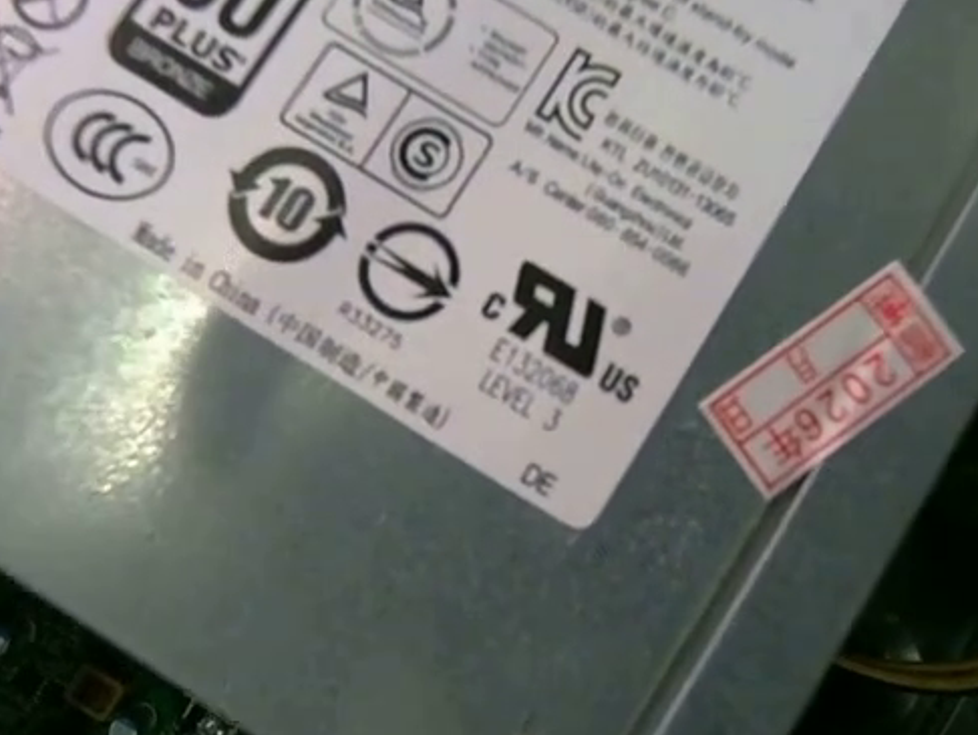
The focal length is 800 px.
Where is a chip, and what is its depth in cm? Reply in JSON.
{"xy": [93, 693], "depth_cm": 17.4}
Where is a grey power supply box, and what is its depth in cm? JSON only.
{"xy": [343, 230], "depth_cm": 4.7}
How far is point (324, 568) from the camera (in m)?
0.046
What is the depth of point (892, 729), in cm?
19.4
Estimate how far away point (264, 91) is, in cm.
4.8
